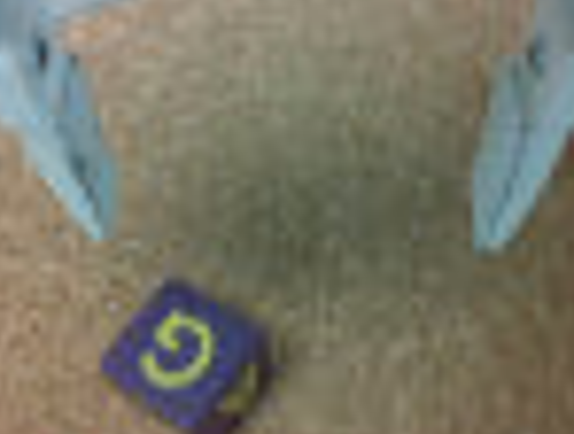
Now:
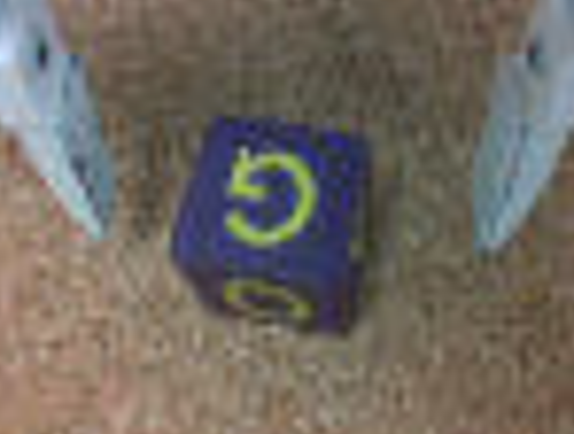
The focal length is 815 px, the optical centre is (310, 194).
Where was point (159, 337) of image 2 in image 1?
[89, 408]
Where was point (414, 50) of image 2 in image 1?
[359, 260]
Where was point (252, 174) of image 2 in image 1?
[173, 329]
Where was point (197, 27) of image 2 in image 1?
[216, 182]
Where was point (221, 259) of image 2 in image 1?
[128, 383]
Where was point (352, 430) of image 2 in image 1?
out of view
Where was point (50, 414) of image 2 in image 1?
out of view
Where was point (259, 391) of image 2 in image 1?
out of view
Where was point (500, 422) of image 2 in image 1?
out of view
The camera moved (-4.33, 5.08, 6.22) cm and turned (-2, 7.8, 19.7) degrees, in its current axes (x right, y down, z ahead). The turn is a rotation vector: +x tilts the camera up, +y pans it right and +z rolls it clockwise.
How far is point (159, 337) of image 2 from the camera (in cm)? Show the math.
Match in image 1: (89, 408)
Lens distortion: small
With the camera's turn undone = (89, 408) rotated by (2, -7.8, -19.7) degrees = (55, 469)
Disparity in y = 469 - 337 = 132 px
Pixels from centre = 469 - 194 = 275 px
Depth = (focal length × move down - pixels from centre × move ahead) / disparity = (815 × 5.08 - 275 × 6.22) / 132 = (4140.2 - 1710.5) / 132 = 2429.7 / 132 = 18.4 cm
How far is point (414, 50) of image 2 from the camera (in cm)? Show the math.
Match in image 1: (359, 260)
Lens distortion: small
With the camera's turn undone = (359, 260) rotated by (2, -7.8, -19.7) degrees = (265, 230)
Disparity in y = 230 - 50 = 180 px
Pixels from centre = 230 - 194 = 36 px
Depth = (focal length × move down - pixels from centre × move ahead) / disparity = (815 × 5.08 - 36 × 6.22) / 180 = (4140.2 - 223.92) / 180 = 3916.28 / 180 = 21.8 cm
